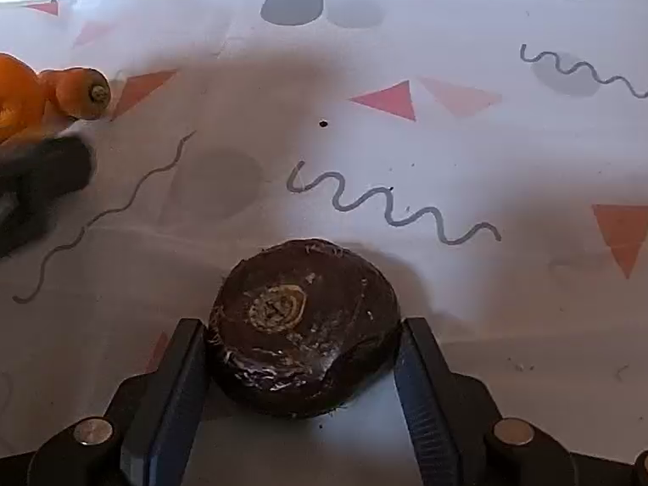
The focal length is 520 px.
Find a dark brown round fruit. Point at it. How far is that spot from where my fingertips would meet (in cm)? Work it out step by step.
Where the fingertips would meet: pixel (304, 337), depth ≈ 12.9 cm
Dark brown round fruit: pixel (304, 318), depth ≈ 10.8 cm
Ahead = object depth - fingertip depth = 10.8 - 12.9 = -2.1 cm
Right of the fingertips ≈ 0.0 cm
Down from the fingertips ≈ -1.0 cm
Distance = √(ahead² + right² + down²) = √((-2.1)² + 0.0² + (-1.0)²) = 2.3 cm
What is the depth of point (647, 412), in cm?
9.8
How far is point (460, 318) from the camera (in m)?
0.125
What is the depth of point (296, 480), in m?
0.101
